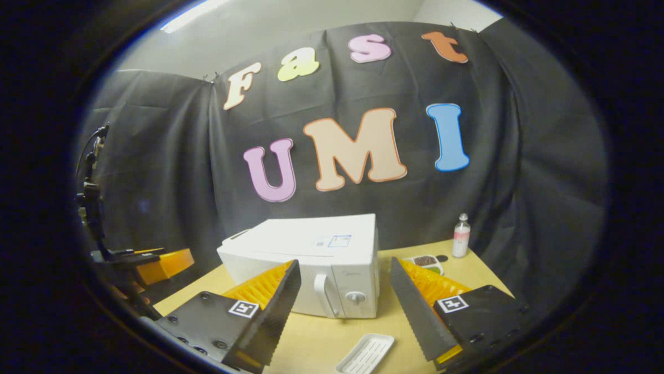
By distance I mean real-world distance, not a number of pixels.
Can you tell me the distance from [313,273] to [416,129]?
0.61 meters

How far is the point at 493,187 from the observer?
53.5cm

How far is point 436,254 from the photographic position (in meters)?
0.57

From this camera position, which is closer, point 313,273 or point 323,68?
point 313,273

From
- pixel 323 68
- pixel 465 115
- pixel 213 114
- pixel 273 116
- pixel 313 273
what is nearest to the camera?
pixel 313 273

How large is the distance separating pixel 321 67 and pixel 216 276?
1.17m

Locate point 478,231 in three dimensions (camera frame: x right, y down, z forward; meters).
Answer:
(0.654, 0.229, 0.581)

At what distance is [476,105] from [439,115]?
0.21 m

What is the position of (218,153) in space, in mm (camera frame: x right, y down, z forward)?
(-642, -213, 844)

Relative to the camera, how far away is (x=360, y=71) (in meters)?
0.57

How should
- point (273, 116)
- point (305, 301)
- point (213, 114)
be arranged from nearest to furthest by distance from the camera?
point (305, 301) → point (273, 116) → point (213, 114)

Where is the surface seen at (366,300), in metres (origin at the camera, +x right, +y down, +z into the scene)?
(0.069, 0.278, 0.312)

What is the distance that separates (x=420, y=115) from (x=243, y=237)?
30.25 inches

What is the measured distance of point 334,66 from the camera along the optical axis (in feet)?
1.96

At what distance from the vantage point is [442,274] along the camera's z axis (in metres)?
0.44

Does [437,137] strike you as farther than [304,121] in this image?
No

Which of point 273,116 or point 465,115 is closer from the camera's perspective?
point 465,115

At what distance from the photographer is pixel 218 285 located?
21.24 inches

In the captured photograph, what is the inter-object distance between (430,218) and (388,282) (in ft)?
1.09

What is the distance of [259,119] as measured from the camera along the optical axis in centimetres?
73.9

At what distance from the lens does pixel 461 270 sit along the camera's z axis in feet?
1.39

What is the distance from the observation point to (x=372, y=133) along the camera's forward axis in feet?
2.00

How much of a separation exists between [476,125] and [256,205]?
1.07 meters
